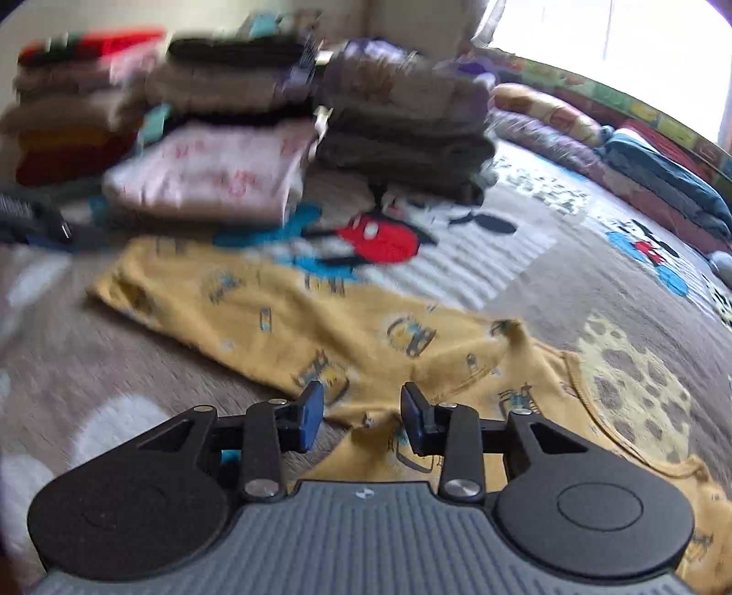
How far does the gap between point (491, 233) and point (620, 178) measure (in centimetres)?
87.0

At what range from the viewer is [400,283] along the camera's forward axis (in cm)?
26.3

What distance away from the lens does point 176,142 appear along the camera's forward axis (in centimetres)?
31.4

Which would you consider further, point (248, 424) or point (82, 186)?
point (82, 186)

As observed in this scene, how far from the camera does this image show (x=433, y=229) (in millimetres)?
346

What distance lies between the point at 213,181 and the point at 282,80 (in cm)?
20.9

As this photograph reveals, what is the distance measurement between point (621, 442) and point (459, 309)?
0.157 m

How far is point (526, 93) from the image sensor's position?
3.343ft

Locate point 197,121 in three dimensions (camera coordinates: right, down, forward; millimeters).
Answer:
(-230, -261, 388)

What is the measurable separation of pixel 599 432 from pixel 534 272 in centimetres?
18.4

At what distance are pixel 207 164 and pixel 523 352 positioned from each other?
12.63 inches

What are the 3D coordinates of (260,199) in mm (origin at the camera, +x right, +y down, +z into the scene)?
(-86, -92, 271)

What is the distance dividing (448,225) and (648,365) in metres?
0.256

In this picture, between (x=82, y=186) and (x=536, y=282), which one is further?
(x=82, y=186)

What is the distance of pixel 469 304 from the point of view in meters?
0.253

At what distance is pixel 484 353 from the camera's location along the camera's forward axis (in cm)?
20.6

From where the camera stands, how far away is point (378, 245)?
0.303 meters

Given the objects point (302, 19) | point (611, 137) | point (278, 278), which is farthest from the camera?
point (302, 19)

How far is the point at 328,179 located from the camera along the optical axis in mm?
425

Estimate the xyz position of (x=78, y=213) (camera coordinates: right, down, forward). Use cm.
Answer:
(-36.0, -12.0, 31.0)

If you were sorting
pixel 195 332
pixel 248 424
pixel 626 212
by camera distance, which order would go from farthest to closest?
pixel 626 212 > pixel 195 332 > pixel 248 424

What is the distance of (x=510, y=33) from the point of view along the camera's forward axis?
1.137 metres

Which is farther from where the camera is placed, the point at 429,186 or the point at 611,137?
the point at 611,137
